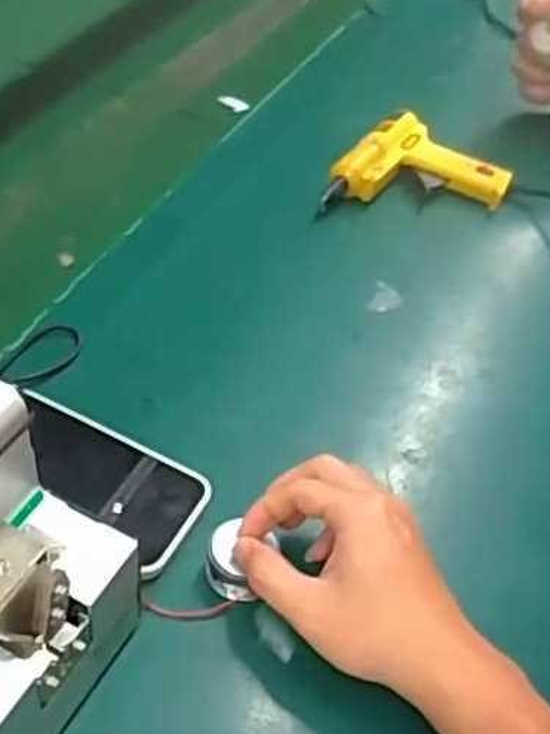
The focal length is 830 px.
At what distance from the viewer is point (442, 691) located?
36.4 centimetres

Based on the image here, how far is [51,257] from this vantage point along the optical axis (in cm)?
63.7

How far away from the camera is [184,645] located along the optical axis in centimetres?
41.6

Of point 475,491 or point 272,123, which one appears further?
point 272,123

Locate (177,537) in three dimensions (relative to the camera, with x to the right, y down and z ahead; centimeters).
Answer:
(-5.5, 9.6, 45.6)

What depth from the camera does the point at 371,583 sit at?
382 millimetres

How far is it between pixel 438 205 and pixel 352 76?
21.7cm

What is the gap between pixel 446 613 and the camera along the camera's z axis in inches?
15.14

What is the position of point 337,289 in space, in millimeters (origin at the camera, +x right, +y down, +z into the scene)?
(46, -57, 642)

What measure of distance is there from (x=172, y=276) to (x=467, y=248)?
9.76 inches

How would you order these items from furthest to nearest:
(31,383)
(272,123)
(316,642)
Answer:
(272,123) → (31,383) → (316,642)

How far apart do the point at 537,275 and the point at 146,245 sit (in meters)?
0.310

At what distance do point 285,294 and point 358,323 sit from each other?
2.35 inches

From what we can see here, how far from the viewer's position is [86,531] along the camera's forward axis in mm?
368

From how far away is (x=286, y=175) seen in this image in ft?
2.376

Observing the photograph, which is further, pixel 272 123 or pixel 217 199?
pixel 272 123

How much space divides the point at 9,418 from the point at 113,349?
0.762 ft

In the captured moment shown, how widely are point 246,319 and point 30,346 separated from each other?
0.510 ft

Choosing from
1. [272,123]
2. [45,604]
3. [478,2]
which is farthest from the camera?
[478,2]

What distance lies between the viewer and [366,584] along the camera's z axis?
1.253ft

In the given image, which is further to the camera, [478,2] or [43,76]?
[478,2]

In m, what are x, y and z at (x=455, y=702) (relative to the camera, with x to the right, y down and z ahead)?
(0.080, 0.149, 0.362)

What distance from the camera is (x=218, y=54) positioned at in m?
0.903
